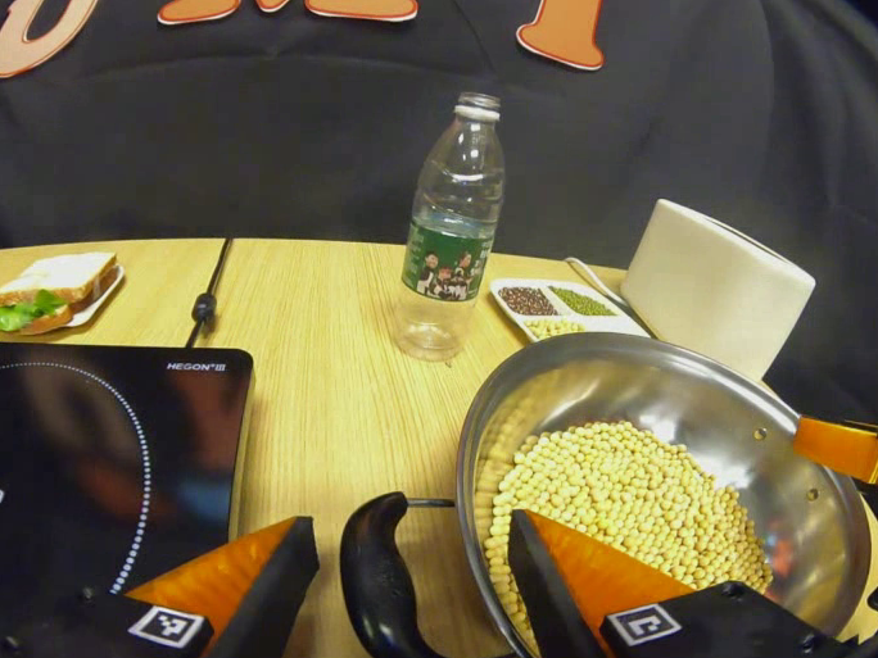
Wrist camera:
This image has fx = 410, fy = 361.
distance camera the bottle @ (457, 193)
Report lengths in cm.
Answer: 26.4 centimeters or so.
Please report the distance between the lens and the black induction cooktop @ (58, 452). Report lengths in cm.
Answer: 13.5 centimeters, roughly.
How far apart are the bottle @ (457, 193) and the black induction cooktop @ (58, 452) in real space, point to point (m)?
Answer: 0.295 meters or so.
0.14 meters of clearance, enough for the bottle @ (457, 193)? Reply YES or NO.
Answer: YES
